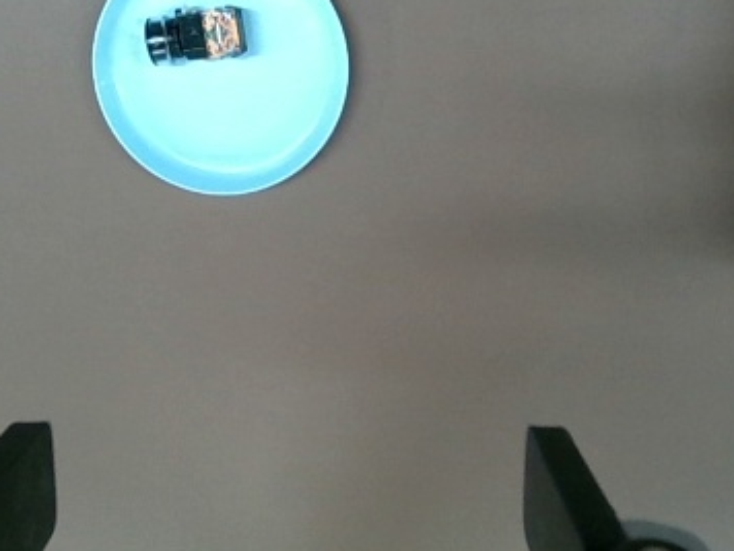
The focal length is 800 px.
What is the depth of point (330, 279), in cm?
62.1
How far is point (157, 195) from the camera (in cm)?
61.4
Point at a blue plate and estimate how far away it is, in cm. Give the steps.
Pixel: (225, 126)
Edges: (93, 66), (347, 66)
Size in the image = 347 - 93 = 254 px
Real size ≈ 18.5 cm
Depth = focal length · real size / size in the image = 800 · 18.5 / 254 = 58.3 cm
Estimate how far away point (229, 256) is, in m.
0.622
